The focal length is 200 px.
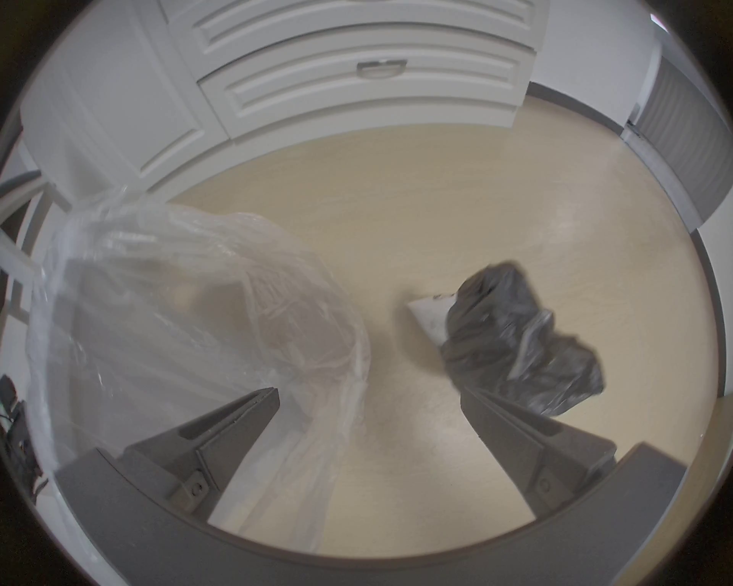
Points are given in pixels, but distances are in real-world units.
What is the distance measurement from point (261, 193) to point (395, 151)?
314mm

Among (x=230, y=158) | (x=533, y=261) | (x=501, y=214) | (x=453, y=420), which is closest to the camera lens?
(x=453, y=420)

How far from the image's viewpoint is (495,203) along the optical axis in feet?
0.993

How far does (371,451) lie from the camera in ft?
0.643

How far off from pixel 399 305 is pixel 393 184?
0.237m

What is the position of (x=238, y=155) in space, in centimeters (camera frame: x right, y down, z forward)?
(-36.2, -39.0, 42.5)

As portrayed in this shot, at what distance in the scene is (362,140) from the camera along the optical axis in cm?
41.1

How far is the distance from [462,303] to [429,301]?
4.63 inches

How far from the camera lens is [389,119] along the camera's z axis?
41.0 centimetres

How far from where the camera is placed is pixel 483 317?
95 millimetres

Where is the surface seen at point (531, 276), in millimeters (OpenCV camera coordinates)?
(254, -28, 247)

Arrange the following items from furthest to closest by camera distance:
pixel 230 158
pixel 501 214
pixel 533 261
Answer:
pixel 230 158 > pixel 501 214 > pixel 533 261

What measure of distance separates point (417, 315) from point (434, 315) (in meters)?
0.025

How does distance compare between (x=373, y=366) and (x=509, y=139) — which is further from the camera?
(x=509, y=139)

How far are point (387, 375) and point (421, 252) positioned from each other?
17.7 cm

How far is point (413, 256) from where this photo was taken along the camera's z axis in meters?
0.280

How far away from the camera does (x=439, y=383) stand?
0.709ft

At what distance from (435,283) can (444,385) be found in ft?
0.437

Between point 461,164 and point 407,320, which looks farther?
point 461,164

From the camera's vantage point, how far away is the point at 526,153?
362 mm

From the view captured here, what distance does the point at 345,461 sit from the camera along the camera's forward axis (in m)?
0.193

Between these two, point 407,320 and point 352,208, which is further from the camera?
point 352,208

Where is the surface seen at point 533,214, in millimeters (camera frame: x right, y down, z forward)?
(317, -150, 288)
